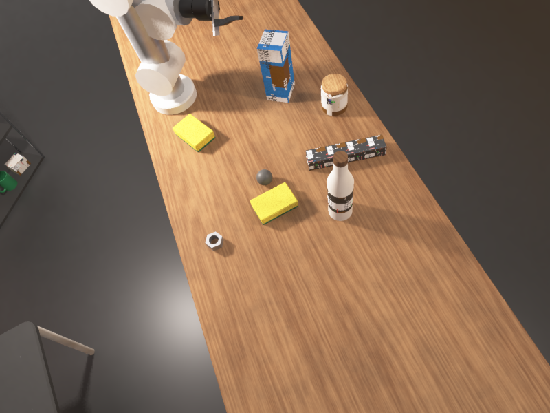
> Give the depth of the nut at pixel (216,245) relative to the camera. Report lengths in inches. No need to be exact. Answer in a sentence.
The nut at pixel (216,245) sits about 42 inches away.
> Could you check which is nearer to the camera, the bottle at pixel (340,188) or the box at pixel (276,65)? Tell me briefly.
the bottle
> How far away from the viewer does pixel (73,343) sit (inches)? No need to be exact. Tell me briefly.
Depth: 71 inches.
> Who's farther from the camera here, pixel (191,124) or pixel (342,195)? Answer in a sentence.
It's pixel (191,124).
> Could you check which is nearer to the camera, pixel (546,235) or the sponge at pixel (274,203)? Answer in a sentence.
The sponge at pixel (274,203) is in front.
